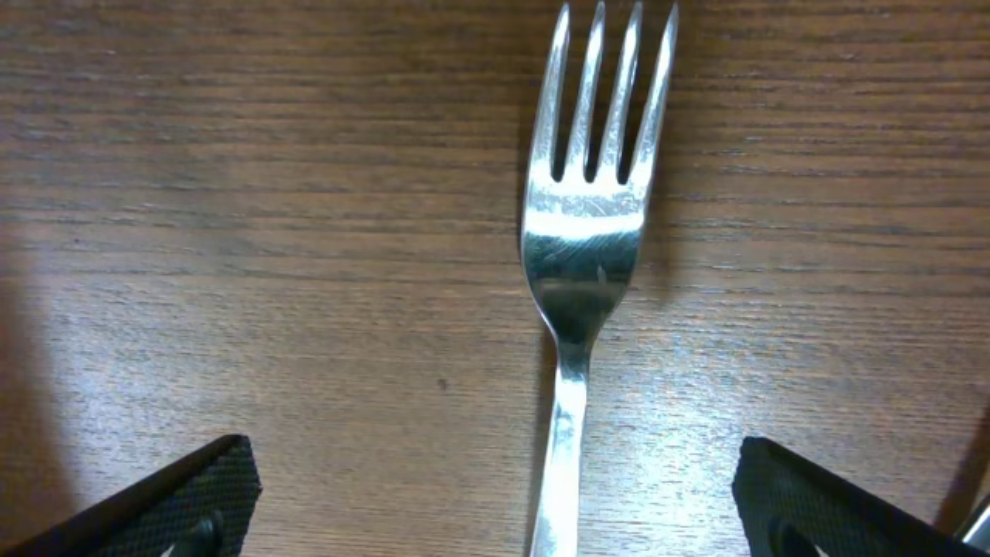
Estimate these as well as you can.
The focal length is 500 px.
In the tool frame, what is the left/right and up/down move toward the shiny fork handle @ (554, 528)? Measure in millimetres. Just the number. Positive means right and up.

18, -55

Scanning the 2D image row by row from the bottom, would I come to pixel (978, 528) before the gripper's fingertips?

yes

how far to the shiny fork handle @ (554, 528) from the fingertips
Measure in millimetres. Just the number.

65

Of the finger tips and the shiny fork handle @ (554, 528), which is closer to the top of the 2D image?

the finger tips

